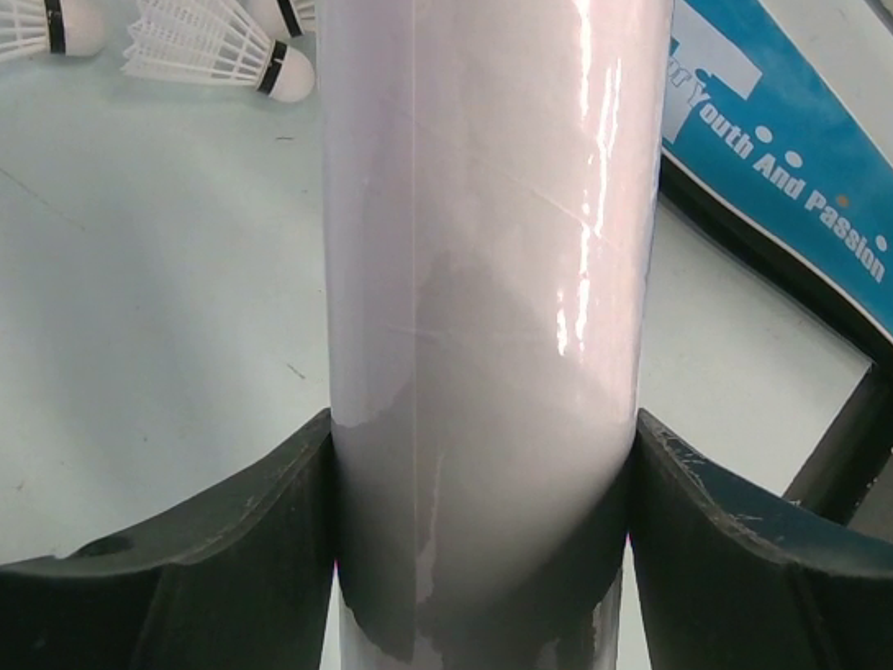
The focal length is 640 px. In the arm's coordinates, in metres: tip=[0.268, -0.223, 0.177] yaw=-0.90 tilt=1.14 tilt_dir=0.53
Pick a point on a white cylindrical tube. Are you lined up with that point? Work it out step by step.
White cylindrical tube: at (494, 66)
Spot straight below the gripper: (489, 408)
Gap right in the image ~ -0.018 m
Gap up in the image ~ 0.042 m
Image right, in the arm's axes = (cos(yaw), sin(yaw)) = (cos(-0.90), sin(-0.90)) = (0.622, -0.783)
Image up, in the arm's axes = (-sin(yaw), cos(yaw)) = (0.783, 0.622)
Move = gap right * image right + gap up * image up = -0.018 * (0.622, -0.783) + 0.042 * (0.783, 0.622) = (0.022, 0.040) m
Target = tip + move = (0.268, -0.223) + (0.022, 0.040) = (0.290, -0.183) m
Length of the move = sqrt(0.022**2 + 0.040**2) = 0.046 m
Lined up (within 0.02 m)? 0.046 >= 0.02, so no
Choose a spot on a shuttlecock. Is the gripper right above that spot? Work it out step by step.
Shuttlecock: at (194, 36)
Spot straight below the gripper: (489, 408)
Gap right in the image ~ -0.100 m
Gap up in the image ~ 0.176 m
Image right, in the arm's axes = (cos(yaw), sin(yaw)) = (cos(-0.90), sin(-0.90)) = (0.622, -0.783)
Image up, in the arm's axes = (-sin(yaw), cos(yaw)) = (0.783, 0.622)
Move = gap right * image right + gap up * image up = -0.100 * (0.622, -0.783) + 0.176 * (0.783, 0.622) = (0.076, 0.188) m
Target = tip + move = (0.268, -0.223) + (0.076, 0.188) = (0.344, -0.035) m
Length of the move = sqrt(0.076**2 + 0.188**2) = 0.203 m
Lined up (within 0.02 m)? 0.203 >= 0.02, so no
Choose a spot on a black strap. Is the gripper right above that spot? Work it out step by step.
Black strap: at (53, 4)
Spot straight below the gripper: (489, 408)
Gap right in the image ~ -0.159 m
Gap up in the image ~ 0.187 m
Image right, in the arm's axes = (cos(yaw), sin(yaw)) = (cos(-0.90), sin(-0.90)) = (0.622, -0.783)
Image up, in the arm's axes = (-sin(yaw), cos(yaw)) = (0.783, 0.622)
Move = gap right * image right + gap up * image up = -0.159 * (0.622, -0.783) + 0.187 * (0.783, 0.622) = (0.048, 0.241) m
Target = tip + move = (0.268, -0.223) + (0.048, 0.241) = (0.316, 0.018) m
Length of the move = sqrt(0.048**2 + 0.241**2) = 0.246 m
Lined up (within 0.02 m)? 0.246 >= 0.02, so no
